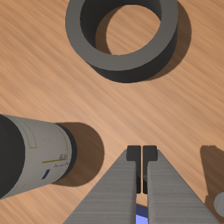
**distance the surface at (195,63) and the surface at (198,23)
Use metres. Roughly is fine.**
0.04 m.

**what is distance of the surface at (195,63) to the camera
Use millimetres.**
254 mm.

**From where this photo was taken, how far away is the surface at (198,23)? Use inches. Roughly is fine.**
10 in.

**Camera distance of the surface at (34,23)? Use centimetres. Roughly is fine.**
30 cm.

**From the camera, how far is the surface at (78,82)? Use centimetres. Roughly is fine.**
28 cm.

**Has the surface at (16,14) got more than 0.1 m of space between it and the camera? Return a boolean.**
True

